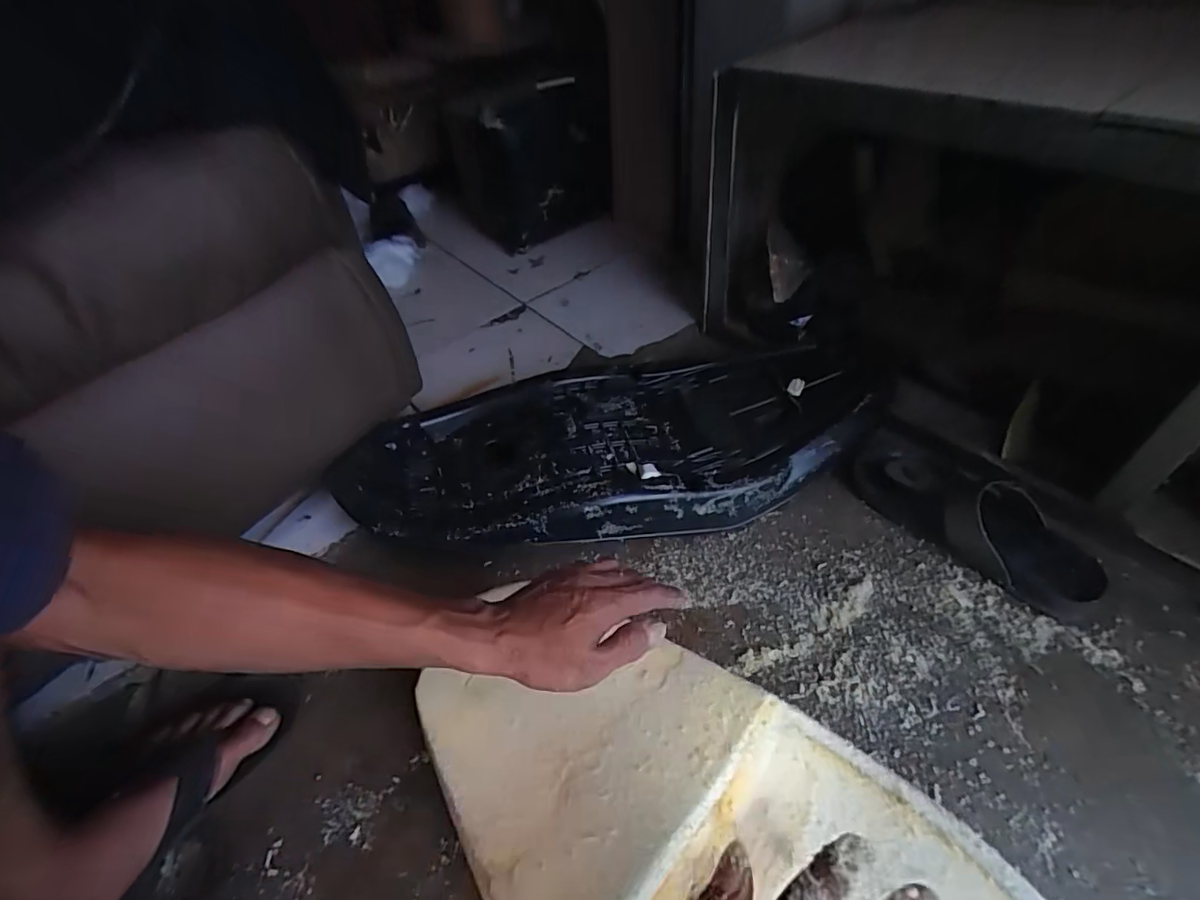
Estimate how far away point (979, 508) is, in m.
0.591
